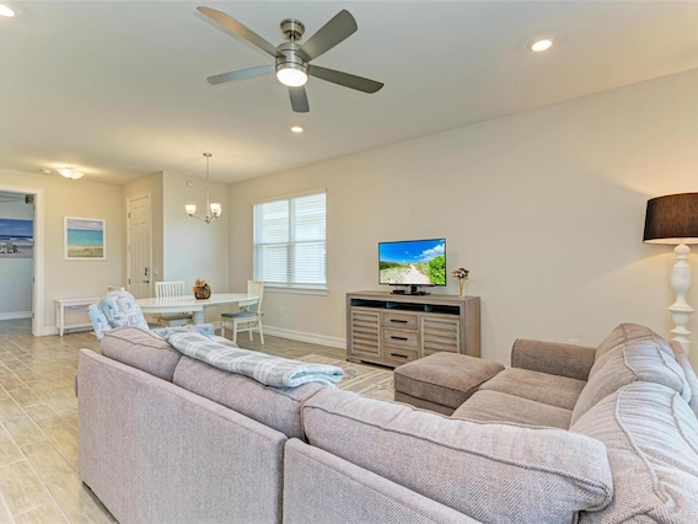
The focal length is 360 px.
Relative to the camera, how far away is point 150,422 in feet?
4.48

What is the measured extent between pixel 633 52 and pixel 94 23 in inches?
142

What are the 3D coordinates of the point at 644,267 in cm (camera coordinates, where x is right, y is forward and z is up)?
(248, 292, -5)

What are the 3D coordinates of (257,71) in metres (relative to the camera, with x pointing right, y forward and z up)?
(-0.56, 2.22, 1.16)

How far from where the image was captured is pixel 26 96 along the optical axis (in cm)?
325

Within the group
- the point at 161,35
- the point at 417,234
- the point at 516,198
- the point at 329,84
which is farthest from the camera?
the point at 417,234

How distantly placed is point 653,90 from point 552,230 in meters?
1.34

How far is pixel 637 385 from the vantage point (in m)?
1.10

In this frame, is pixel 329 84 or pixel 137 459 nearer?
pixel 137 459

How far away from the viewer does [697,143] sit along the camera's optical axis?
8.85ft

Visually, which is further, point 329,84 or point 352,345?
point 352,345

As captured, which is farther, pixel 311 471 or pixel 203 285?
pixel 203 285

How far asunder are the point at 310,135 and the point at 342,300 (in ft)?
7.26

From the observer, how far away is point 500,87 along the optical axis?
9.89ft

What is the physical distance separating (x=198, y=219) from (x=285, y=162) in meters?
2.01

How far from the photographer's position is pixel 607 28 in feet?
7.28

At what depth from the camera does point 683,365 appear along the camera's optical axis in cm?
155

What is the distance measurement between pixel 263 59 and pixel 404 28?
1.06 meters

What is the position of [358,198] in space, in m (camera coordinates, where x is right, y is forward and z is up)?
(0.13, 4.86, 0.86)

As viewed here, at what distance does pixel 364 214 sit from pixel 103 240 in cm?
513

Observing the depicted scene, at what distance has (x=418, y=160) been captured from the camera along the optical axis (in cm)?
428

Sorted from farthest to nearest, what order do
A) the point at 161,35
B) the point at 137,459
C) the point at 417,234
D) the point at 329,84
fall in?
1. the point at 417,234
2. the point at 329,84
3. the point at 161,35
4. the point at 137,459

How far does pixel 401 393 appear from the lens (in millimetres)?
2378
